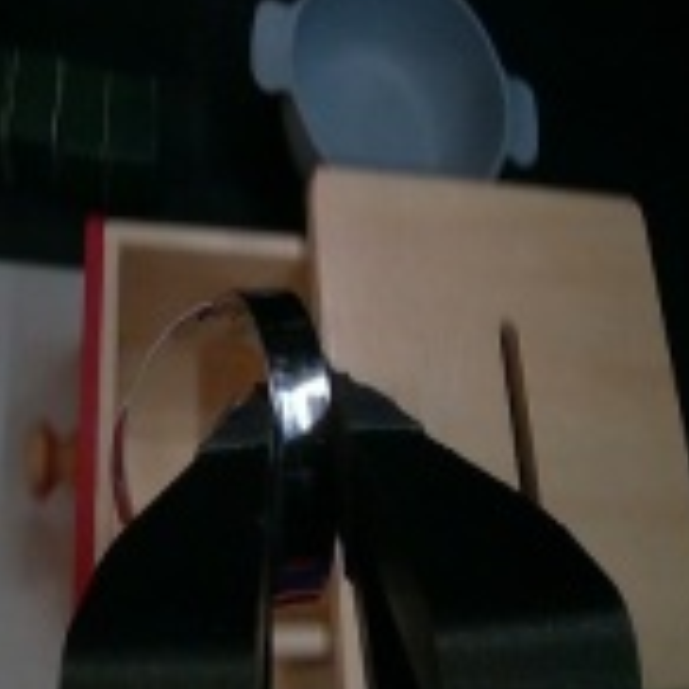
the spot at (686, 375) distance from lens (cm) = 52
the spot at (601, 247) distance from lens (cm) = 34
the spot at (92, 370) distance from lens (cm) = 27
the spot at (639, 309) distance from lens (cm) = 34
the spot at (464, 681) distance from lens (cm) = 7
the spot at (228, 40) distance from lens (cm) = 45
